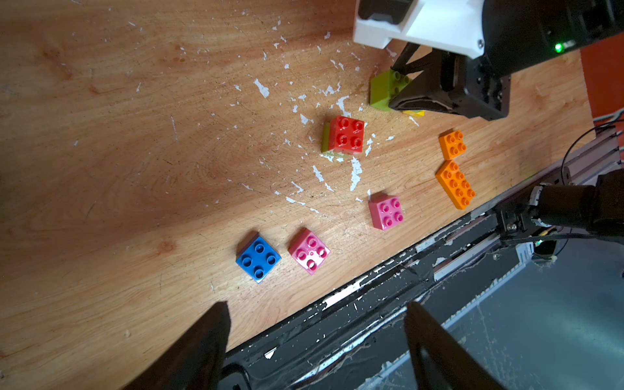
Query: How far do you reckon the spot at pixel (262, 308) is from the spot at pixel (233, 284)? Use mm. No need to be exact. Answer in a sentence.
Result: As the crow flies, the spot at pixel (262, 308) to the spot at pixel (233, 284) is 40 mm.
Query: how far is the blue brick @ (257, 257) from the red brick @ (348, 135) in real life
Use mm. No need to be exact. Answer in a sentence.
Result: The Euclidean distance from the red brick @ (348, 135) to the blue brick @ (257, 257) measures 146 mm.
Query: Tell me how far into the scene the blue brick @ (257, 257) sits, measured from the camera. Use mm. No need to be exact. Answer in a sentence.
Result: The camera sees the blue brick @ (257, 257) at a depth of 214 mm.
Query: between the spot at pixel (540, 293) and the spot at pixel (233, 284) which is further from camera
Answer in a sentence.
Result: Of the spot at pixel (540, 293) and the spot at pixel (233, 284), the more distant from the viewpoint is the spot at pixel (540, 293).
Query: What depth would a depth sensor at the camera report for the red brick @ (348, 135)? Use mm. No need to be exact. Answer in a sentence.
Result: Along the camera's viewing axis, the red brick @ (348, 135) is 224 mm out.
